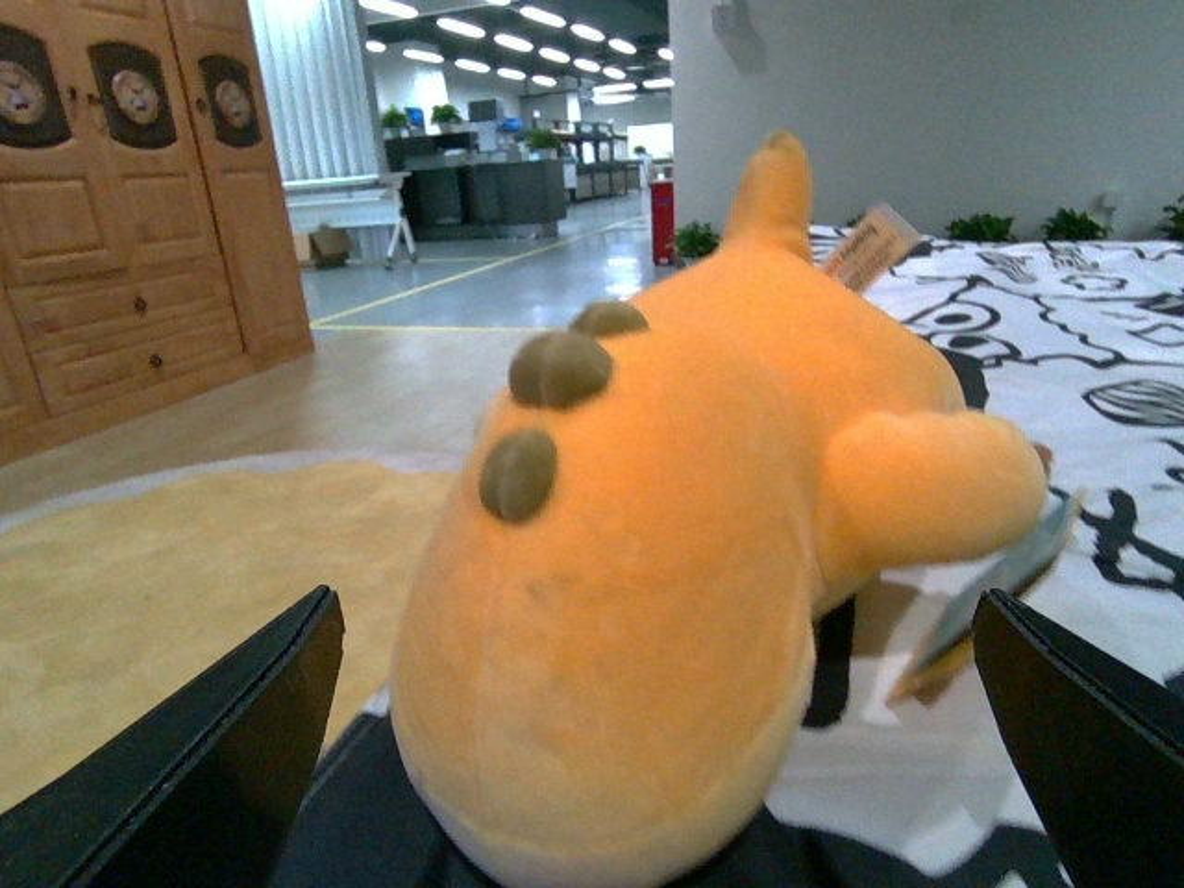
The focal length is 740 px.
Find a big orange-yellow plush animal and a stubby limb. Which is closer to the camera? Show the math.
Big orange-yellow plush animal: at (648, 500), depth ≈ 14.6 cm
Stubby limb: at (925, 485), depth ≈ 18.3 cm
Compare the depths: 14.6 < 18.3
Closer: big orange-yellow plush animal
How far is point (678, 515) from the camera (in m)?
0.147
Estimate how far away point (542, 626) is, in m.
0.139
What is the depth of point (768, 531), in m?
0.160
